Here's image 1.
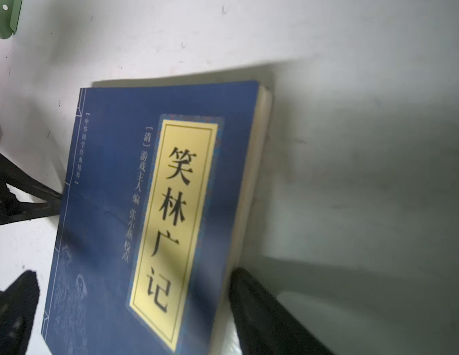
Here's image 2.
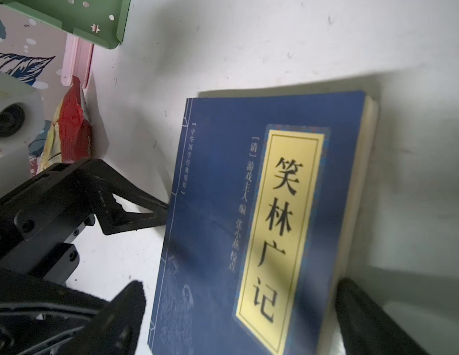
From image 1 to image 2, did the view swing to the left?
yes
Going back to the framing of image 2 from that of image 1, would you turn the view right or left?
left
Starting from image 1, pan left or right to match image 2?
left
